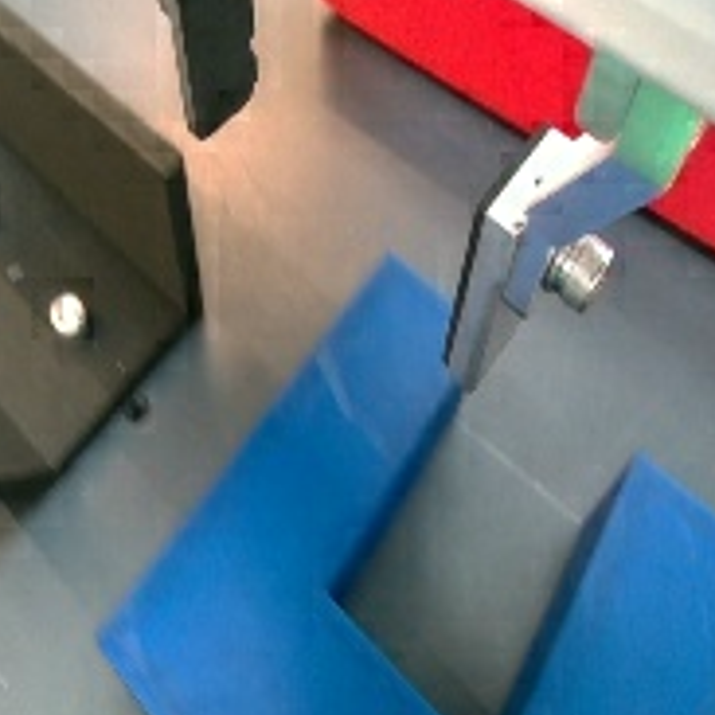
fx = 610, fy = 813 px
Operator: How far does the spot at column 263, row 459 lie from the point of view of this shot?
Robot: 13.5 cm
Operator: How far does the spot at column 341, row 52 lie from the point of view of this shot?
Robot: 24.8 cm
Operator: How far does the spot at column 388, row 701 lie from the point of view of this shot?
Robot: 11.6 cm
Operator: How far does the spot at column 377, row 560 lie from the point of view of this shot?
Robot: 15.9 cm
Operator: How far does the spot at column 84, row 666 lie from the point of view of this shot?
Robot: 14.0 cm
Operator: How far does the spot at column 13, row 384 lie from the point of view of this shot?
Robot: 16.3 cm
